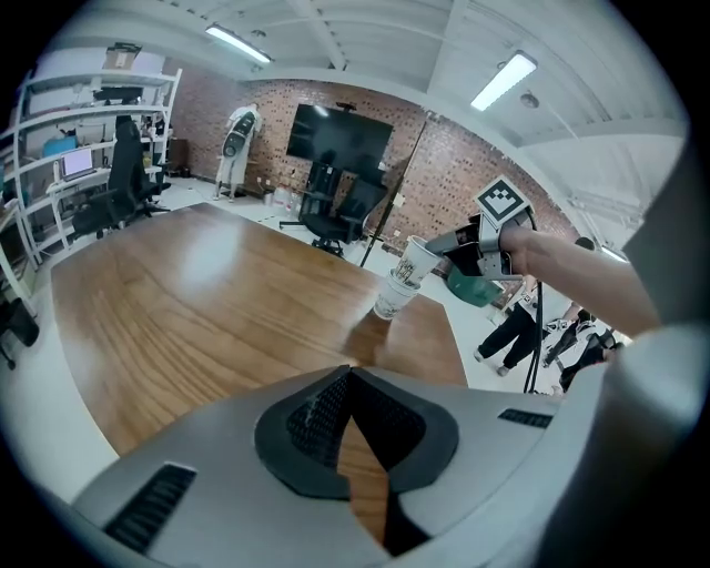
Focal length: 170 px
Question: As seen in the photo, which lies farther from the camera: the spot at column 447, row 272 or the spot at column 206, row 320? Format: JSON
Answer: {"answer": "spot at column 447, row 272"}

Question: Any idea how far the spot at column 447, row 272 is from the spot at column 419, row 190, in m? Format: JSON
Answer: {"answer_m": 1.58}

Question: Give me the direct distance from the spot at column 376, row 242 to the spot at column 267, row 189. (in m) Format: JSON
Answer: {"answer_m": 2.23}

Question: Give the depth of the spot at column 419, row 190 relative to the camera. (in m) Format: JSON
Answer: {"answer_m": 2.39}

Question: Please report the distance between the lens and the spot at column 366, row 229. (in m) Format: JSON
Answer: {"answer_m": 2.89}

Question: Camera-to-spot at column 267, row 189 range, in m? Format: JSON
Answer: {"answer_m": 2.73}

Question: Let me know the depth of the spot at column 376, row 242. (in m) Format: JSON
Answer: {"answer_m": 2.61}

